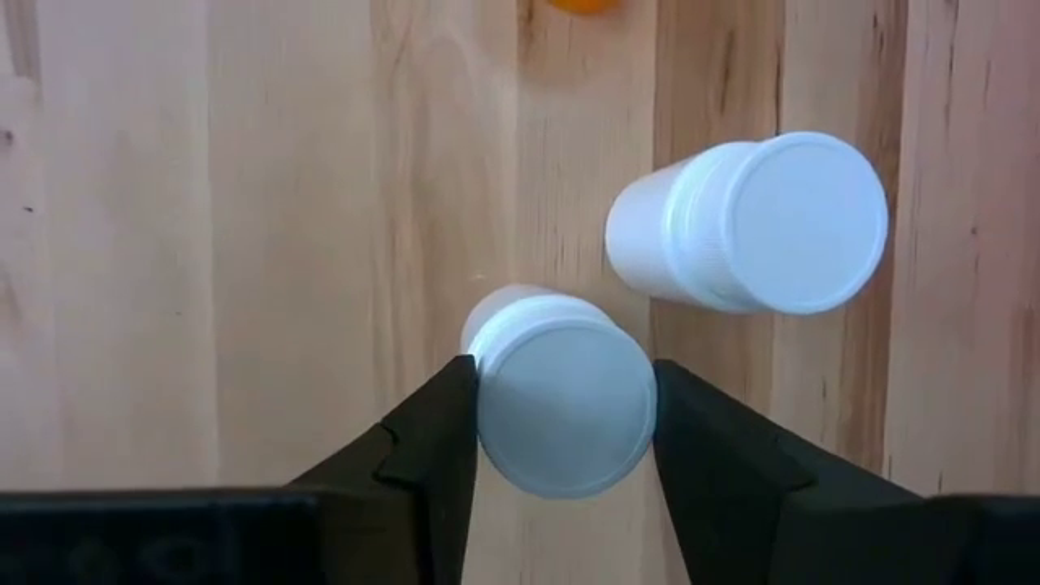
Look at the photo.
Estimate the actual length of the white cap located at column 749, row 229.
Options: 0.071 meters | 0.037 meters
0.071 meters
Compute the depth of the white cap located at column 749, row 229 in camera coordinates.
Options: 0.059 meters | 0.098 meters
0.098 meters
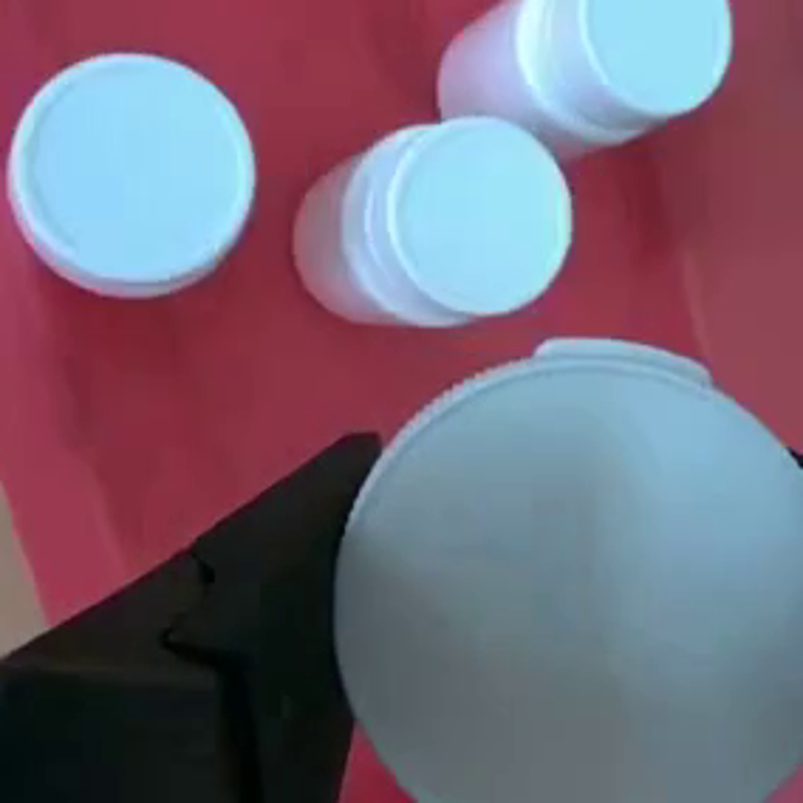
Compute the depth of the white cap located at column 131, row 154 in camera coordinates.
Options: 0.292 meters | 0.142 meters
0.142 meters
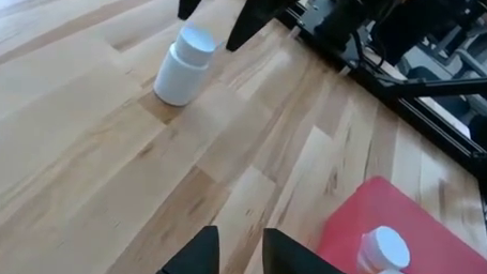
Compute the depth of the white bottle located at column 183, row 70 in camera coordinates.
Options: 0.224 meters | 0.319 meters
0.319 meters
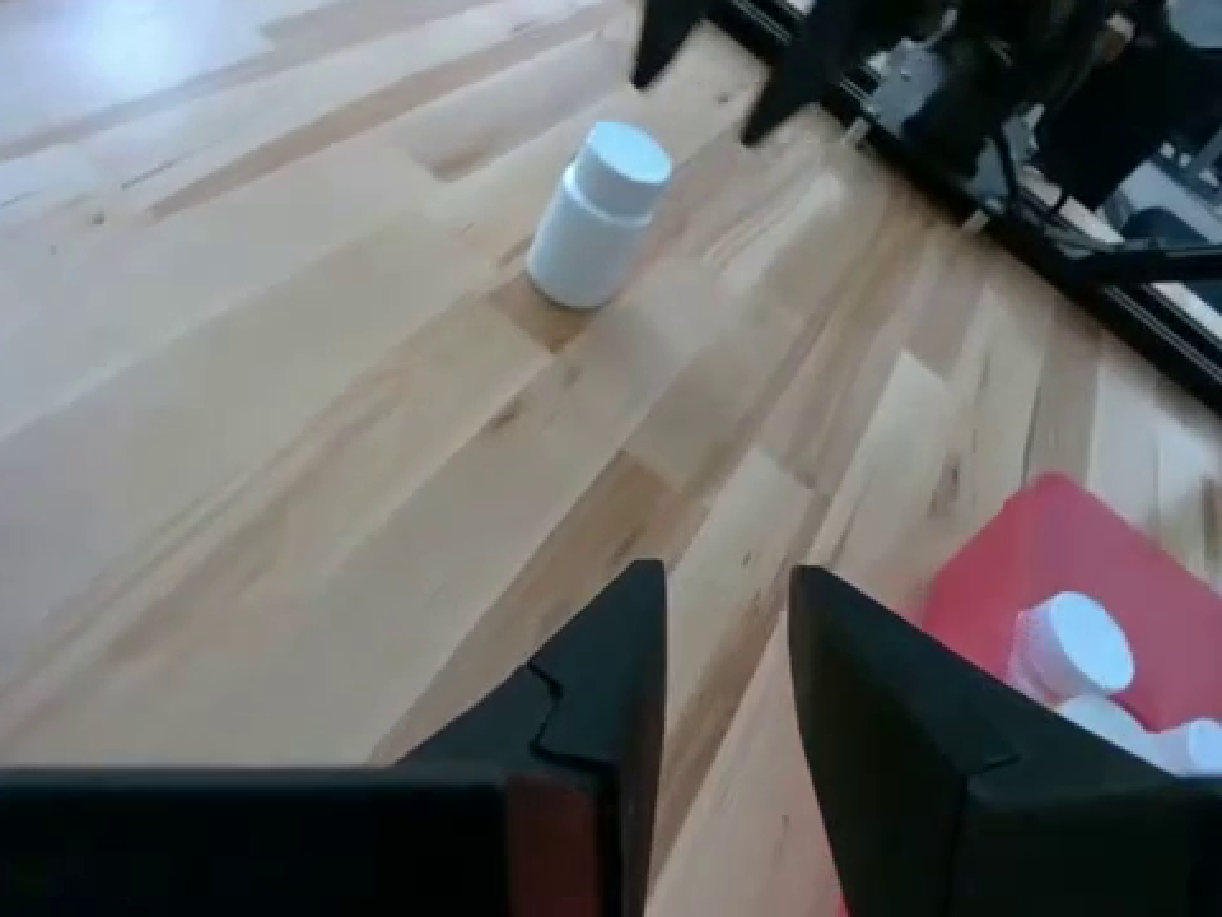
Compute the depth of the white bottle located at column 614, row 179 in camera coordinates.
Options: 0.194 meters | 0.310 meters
0.310 meters
